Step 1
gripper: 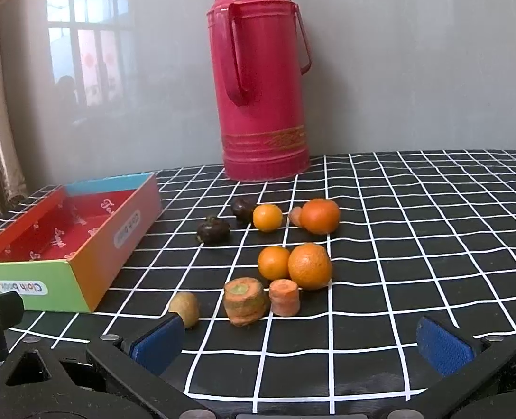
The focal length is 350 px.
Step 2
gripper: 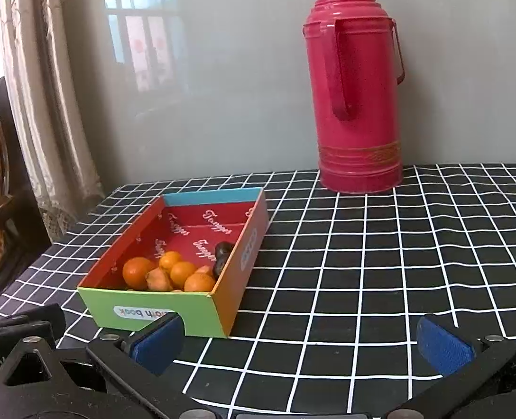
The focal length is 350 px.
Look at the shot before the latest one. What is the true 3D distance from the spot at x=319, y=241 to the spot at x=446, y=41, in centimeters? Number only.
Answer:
51.7
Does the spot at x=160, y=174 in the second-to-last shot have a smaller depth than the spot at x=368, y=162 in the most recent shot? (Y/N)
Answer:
N
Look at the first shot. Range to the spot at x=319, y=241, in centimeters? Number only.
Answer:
37.5
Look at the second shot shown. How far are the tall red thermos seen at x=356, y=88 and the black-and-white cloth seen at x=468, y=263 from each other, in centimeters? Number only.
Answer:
30.3
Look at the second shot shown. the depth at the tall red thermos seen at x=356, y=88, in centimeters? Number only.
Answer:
50.7
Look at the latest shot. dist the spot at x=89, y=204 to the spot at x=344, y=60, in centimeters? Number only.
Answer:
69.6
